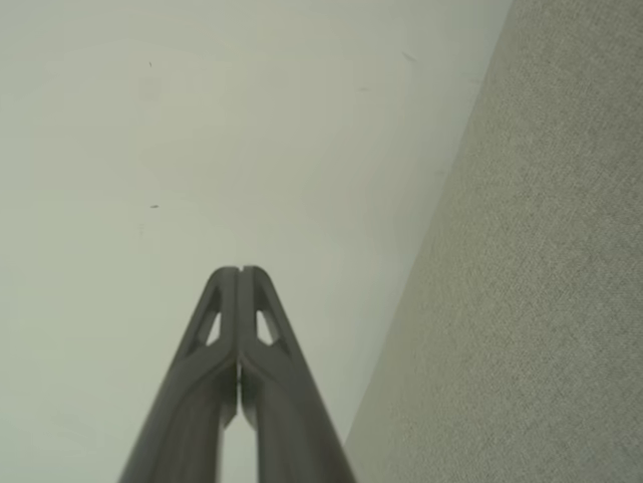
please estimate depth for point (12,297)
22.5 inches
Camera-to-point (83,238) range?
21.0 inches
Estimate depth: point (541,322).
9.3 inches
What distance is point (496,99) from the camera at?
11.9 inches
